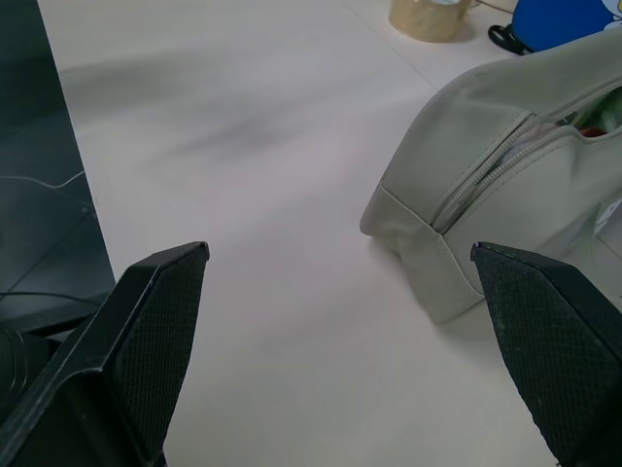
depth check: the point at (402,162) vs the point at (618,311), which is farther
the point at (402,162)

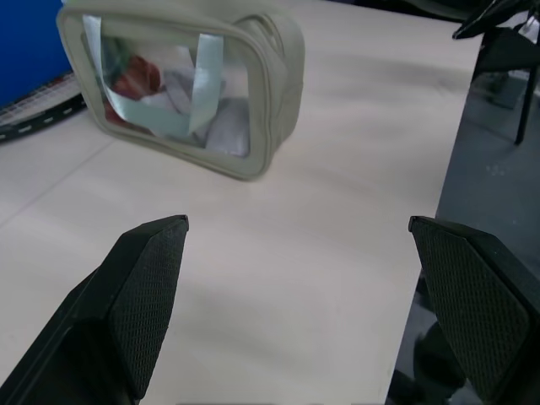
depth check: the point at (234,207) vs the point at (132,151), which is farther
the point at (132,151)

